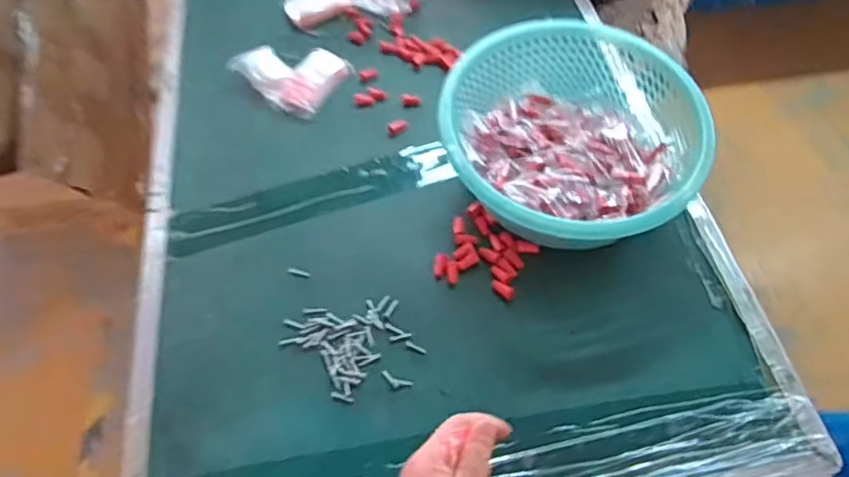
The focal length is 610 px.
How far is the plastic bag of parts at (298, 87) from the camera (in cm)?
80.1
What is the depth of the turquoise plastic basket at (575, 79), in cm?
67.0
